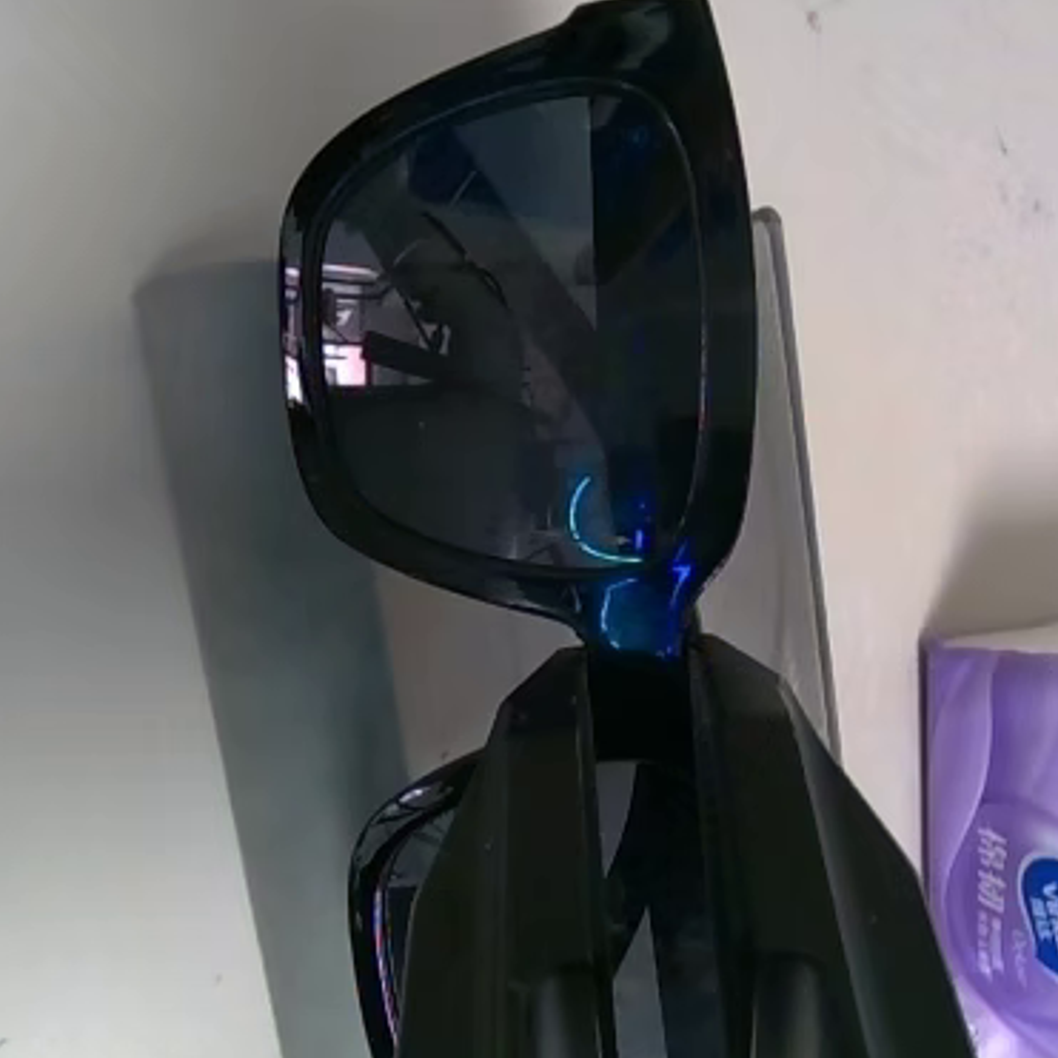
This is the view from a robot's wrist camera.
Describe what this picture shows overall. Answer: Black gripper jaws reach in from the bottom edge around the bridge of a pair of glossy eyewear with dark lenses. A clear, see-through panel or box is beneath it on a pale surface, casting a grey shadow to the left. Part of a purple package with white lettering and a blue logo is at the right edge.
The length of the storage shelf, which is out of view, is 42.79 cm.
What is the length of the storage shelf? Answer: 42.79 cm
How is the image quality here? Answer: Somewhat soft and low in detail
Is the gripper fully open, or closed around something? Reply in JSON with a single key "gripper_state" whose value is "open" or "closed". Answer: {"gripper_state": "closed"}
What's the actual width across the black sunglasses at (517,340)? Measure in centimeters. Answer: 5.4 centimeters
